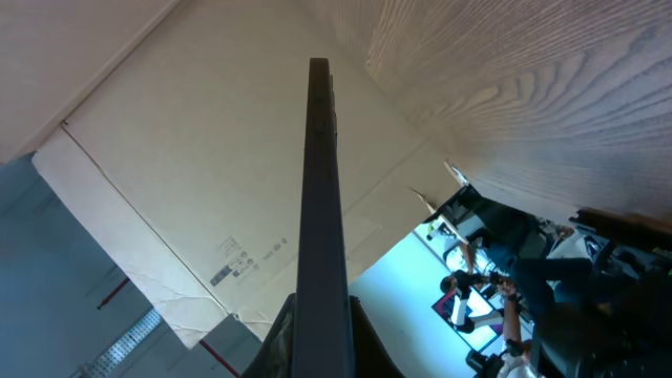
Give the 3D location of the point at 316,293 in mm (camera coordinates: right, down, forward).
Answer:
(-3, 22, 70)

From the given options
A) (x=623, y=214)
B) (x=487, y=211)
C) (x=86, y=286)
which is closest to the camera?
(x=623, y=214)

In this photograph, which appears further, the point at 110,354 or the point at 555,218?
the point at 110,354

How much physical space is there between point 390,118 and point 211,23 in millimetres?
494

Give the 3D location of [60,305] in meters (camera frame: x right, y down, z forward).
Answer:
(-2.068, 0.893, 2.561)

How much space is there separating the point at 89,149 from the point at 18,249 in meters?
2.49

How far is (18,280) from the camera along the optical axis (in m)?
2.55

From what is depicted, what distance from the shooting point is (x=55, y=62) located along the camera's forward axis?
0.65 metres

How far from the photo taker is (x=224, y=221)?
0.87m

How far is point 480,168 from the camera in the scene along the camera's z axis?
0.64 m

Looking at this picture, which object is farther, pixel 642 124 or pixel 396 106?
pixel 396 106

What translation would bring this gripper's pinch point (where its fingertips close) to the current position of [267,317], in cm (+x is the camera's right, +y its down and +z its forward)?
(-17.0, 30.3, 78.8)

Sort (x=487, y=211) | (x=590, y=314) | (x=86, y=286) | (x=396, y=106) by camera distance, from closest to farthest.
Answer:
1. (x=590, y=314)
2. (x=396, y=106)
3. (x=86, y=286)
4. (x=487, y=211)

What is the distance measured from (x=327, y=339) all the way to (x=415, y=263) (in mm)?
3734

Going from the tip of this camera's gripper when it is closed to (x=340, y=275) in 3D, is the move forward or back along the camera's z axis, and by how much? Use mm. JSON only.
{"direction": "back", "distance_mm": 22}

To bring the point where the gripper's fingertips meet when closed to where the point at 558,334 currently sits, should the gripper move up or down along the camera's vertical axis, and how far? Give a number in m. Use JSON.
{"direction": "down", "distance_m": 0.094}

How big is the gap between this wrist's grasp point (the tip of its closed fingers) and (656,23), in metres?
0.23

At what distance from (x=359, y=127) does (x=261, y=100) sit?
25.1 centimetres

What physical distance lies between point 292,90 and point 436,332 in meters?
3.50

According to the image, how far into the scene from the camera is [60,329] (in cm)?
257.1

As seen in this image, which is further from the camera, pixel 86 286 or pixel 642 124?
pixel 86 286

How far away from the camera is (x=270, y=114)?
2.775ft

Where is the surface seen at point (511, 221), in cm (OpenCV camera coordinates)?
(167.4, 31.5, 317.4)

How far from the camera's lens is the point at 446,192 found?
84.4cm

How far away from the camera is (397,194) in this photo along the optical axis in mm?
845

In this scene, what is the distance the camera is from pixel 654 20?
0.18 meters

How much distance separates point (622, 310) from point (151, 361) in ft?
10.38
